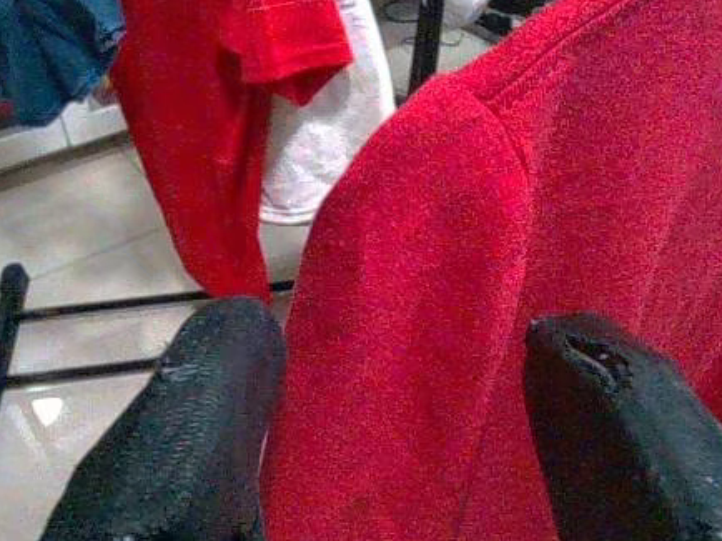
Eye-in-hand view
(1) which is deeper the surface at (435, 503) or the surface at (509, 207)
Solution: Looks like the surface at (435, 503).
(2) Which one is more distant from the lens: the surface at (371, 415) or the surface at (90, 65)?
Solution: The surface at (90, 65) is the more distant one.
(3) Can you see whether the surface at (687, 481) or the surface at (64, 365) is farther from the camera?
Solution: That's the surface at (64, 365).
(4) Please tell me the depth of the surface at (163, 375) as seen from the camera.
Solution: Roughly 76 millimeters from the viewpoint.
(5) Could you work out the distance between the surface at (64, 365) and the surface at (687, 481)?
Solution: 1100 millimeters
